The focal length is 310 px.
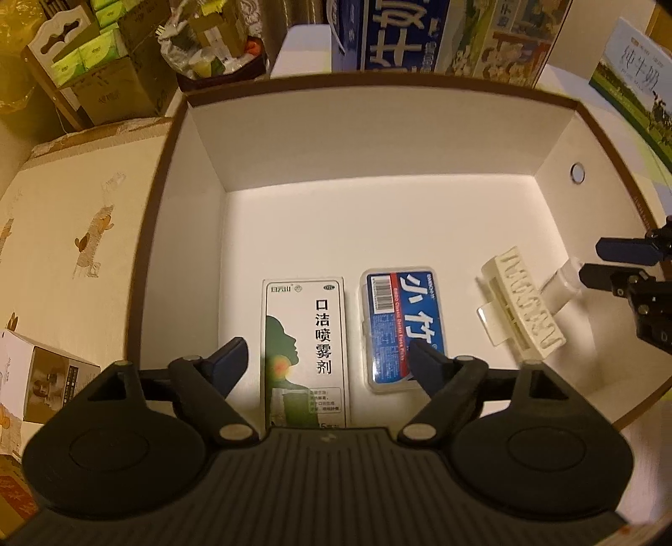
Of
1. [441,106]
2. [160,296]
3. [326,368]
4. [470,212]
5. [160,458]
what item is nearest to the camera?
[160,458]

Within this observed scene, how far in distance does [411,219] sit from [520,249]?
11.2cm

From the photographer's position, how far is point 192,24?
65.0 centimetres

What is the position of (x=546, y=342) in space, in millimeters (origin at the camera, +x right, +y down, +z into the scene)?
(151, 53, 175)

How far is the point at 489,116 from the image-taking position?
217 millimetres

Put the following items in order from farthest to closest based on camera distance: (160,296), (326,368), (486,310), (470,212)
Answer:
(470,212) → (486,310) → (326,368) → (160,296)

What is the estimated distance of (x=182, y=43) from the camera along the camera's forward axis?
2.297ft

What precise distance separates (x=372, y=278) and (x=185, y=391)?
15.8cm

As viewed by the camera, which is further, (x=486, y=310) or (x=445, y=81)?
(x=486, y=310)

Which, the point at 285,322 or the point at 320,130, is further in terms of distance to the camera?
the point at 320,130

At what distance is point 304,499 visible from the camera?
0.041 metres

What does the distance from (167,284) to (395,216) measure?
196 mm

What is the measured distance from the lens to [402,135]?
24.0cm

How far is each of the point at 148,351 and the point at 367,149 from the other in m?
0.223

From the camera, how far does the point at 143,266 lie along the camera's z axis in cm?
13.2

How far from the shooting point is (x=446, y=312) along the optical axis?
0.235 meters

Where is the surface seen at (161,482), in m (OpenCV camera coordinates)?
(-0.031, 0.039, 0.041)

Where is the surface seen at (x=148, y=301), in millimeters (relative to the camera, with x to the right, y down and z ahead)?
(-86, 17, 132)

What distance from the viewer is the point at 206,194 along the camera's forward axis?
0.752ft

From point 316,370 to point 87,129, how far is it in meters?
1.174

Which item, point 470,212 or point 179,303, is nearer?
point 179,303

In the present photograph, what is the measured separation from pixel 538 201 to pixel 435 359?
27.0cm

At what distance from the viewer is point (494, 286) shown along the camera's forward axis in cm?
21.6
